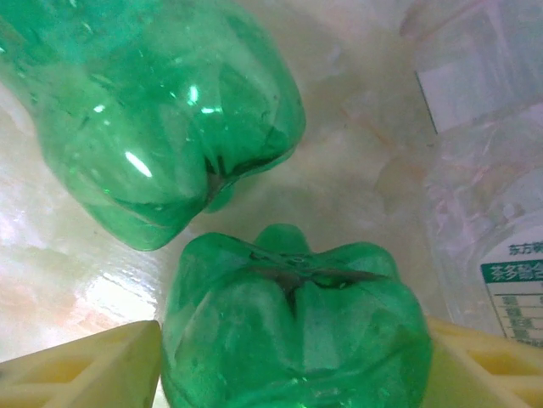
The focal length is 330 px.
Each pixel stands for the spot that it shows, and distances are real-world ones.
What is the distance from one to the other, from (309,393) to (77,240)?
97mm

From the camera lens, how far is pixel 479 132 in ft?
0.390

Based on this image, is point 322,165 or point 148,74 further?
point 322,165

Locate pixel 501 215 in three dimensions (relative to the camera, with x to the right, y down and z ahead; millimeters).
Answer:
(83, 4, 120)

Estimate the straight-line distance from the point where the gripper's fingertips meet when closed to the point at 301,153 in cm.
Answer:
6.0

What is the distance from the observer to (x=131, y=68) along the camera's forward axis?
61mm

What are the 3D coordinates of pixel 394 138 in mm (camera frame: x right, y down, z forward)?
(43, -23, 118)

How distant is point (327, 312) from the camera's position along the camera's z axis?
66mm

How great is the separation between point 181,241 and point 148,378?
4.5cm

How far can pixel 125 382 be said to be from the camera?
7.3 centimetres

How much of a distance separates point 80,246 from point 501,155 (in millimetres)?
155

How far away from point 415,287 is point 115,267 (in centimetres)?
10.8

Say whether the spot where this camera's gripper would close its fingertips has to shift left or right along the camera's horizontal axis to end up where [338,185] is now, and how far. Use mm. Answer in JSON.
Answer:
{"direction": "right", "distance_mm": 21}

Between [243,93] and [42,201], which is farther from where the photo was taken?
[42,201]

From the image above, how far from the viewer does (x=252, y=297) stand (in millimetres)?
67

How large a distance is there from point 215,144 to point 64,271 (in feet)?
0.288

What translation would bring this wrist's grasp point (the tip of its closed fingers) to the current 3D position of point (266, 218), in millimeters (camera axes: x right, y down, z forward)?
(-4, -32, 25)

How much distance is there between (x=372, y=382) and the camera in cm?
6.4

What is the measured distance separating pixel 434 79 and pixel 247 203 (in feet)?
0.265

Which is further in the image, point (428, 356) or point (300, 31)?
point (300, 31)

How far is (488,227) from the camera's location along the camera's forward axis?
0.120 m

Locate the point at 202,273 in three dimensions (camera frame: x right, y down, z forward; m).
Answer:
(-0.018, 0.017, 0.082)

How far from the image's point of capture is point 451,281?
12.0cm

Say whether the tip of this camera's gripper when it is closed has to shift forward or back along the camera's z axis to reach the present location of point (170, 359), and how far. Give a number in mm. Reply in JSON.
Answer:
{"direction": "back", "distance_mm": 21}

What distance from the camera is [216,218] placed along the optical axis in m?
0.118
